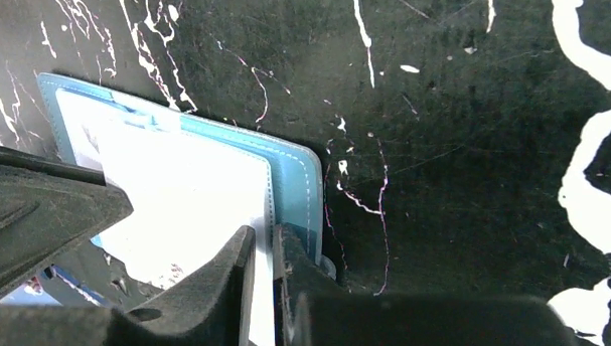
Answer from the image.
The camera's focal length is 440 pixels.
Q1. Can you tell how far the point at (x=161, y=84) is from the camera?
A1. 159 millimetres

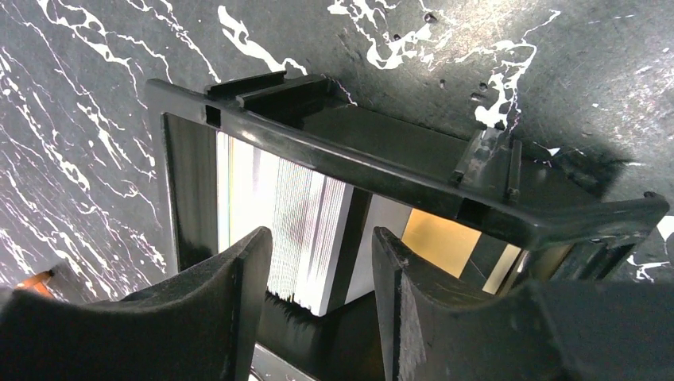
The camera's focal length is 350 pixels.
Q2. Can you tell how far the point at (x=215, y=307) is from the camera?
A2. 78 millimetres

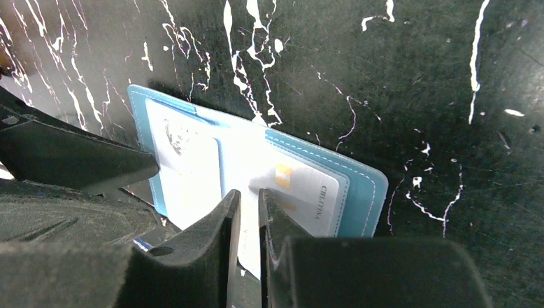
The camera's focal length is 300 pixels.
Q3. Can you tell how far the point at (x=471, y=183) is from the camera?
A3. 100 millimetres

